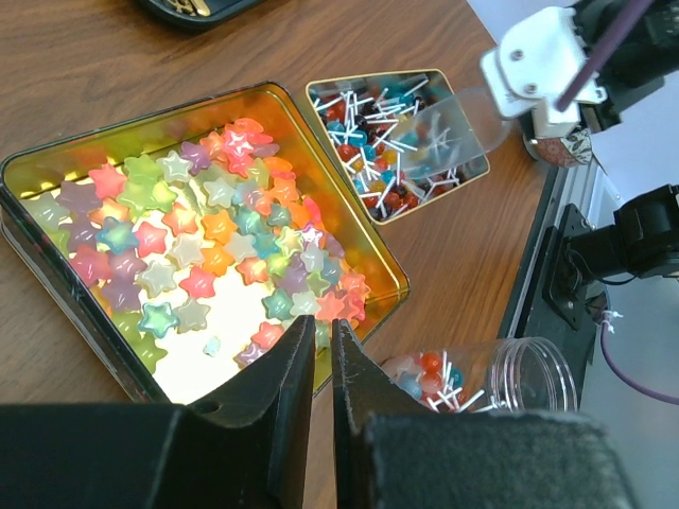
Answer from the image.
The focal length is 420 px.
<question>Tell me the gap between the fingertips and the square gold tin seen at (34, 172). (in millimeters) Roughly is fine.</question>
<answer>roughly 153 mm</answer>
